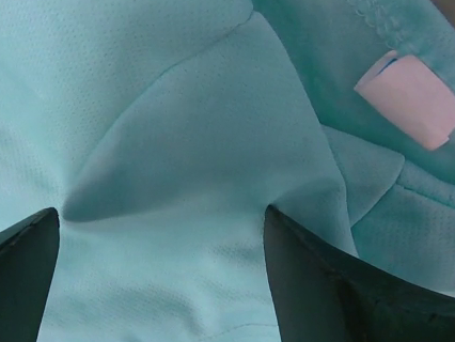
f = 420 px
Need to know how long the small white neck tag at <398, 87> is before moving on. Answer in a sentence. Answer: It measures roughly 0.028 m.
At what distance from the camera does the teal cloth at <140, 72> appear? Answer in a sentence. Answer: It's 0.124 m away.
Any idea how far the small white neck tag at <398, 87> is from the teal cloth at <140, 72>? Tell me briefly. Answer: About 0.072 m apart.
